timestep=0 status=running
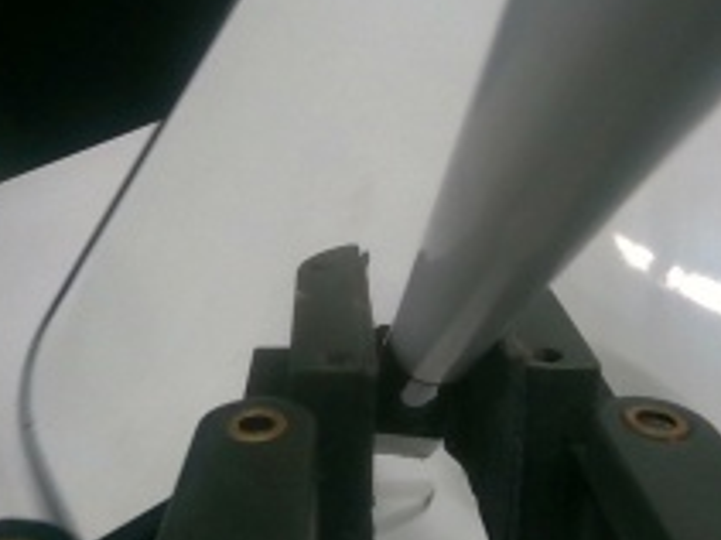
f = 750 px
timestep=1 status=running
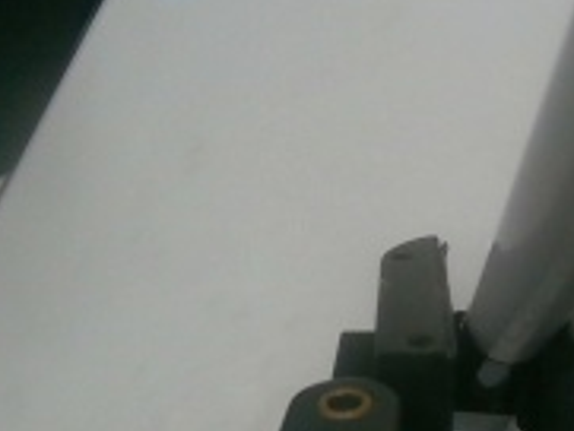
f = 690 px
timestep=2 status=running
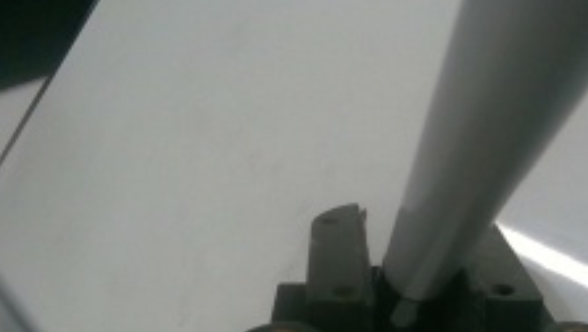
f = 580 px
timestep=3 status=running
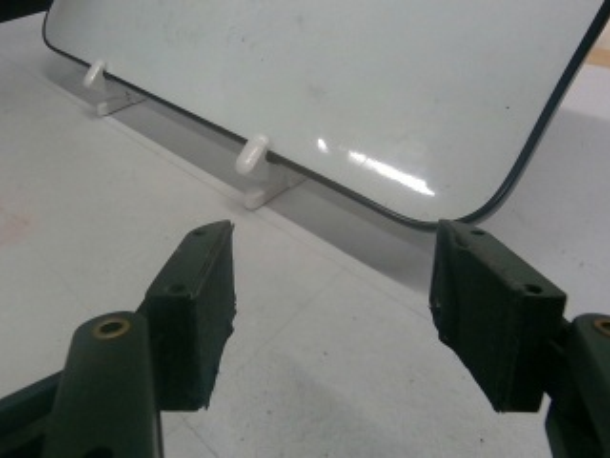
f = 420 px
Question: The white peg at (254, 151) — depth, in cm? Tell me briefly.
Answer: Maybe 21 centimeters.

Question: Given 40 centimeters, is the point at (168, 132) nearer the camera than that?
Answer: yes

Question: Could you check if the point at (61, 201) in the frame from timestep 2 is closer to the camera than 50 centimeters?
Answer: yes

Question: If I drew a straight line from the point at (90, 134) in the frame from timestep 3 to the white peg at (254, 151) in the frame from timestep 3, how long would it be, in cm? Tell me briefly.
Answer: Just about 16 centimeters.

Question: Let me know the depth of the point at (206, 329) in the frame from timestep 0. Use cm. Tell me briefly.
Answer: I'd say 19 centimeters.

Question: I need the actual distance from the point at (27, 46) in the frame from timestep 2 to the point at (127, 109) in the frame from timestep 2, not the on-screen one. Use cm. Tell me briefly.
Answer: Just about 31 centimeters.

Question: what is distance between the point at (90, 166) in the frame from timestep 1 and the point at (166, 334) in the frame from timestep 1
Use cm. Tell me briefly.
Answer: Looks like 7 centimeters.

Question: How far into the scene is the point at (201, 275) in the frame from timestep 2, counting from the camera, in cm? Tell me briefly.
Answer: It's 15 centimeters away.

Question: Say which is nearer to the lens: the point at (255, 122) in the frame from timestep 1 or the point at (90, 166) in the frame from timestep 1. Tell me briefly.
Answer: The point at (255, 122) in the frame from timestep 1 is nearer.

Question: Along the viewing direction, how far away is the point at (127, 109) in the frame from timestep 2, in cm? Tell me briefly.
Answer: Roughly 21 centimeters.

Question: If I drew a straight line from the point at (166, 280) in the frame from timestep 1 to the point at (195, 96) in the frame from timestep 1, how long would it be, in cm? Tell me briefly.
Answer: It comes to 6 centimeters.

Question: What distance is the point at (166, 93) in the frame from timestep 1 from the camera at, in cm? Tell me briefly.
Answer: I'd estimate 22 centimeters.

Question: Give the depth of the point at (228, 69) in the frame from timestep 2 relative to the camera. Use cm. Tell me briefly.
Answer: Roughly 18 centimeters.

